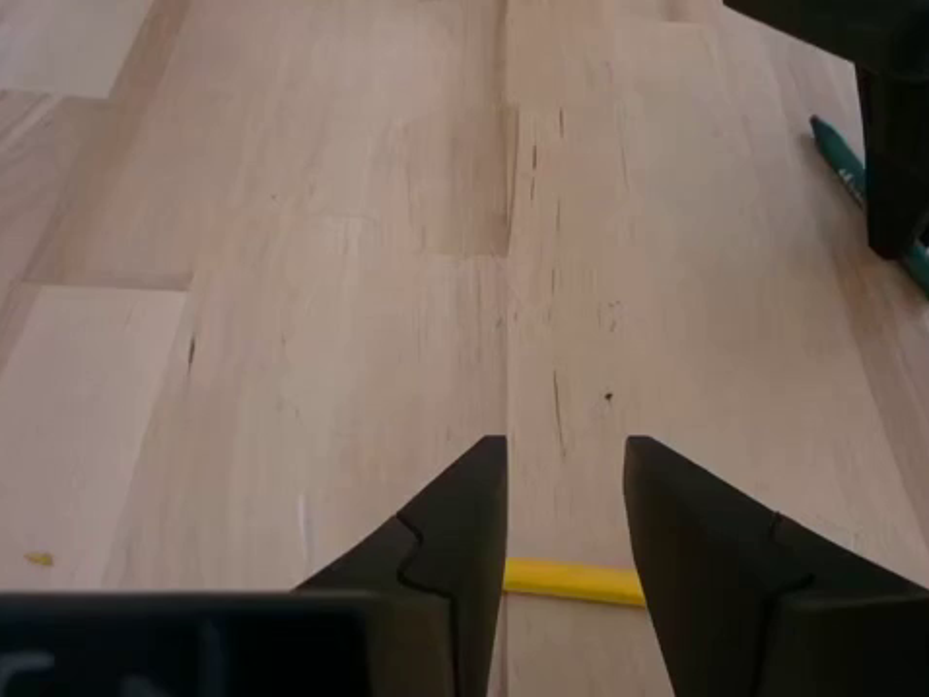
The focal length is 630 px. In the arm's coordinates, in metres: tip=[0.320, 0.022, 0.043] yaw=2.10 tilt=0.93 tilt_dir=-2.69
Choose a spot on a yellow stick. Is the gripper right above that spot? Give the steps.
Yellow stick: at (568, 577)
Spot straight below the gripper: (537, 547)
Error right in the picture: about 0.007 m
Error up in the picture: about -0.008 m
Picture right, in the arm's axes = (cos(yaw), sin(yaw)) = (cos(2.10), sin(2.10)) = (-0.505, 0.863)
Picture up, in the arm's axes = (-sin(yaw), cos(yaw)) = (-0.863, -0.505)
Move = error right * picture right + error up * picture up = 0.007 * (-0.505, 0.863) + (-0.008) * (-0.863, -0.505) = (0.003, 0.010) m
New position = tip + move = (0.320, 0.022) + (0.003, 0.010) = (0.323, 0.032) m
Length of the move = sqrt(0.003^2 + 0.010^2) = 0.010 m
Lined up (within 0.02 m)? 0.010 < 0.02, so yes
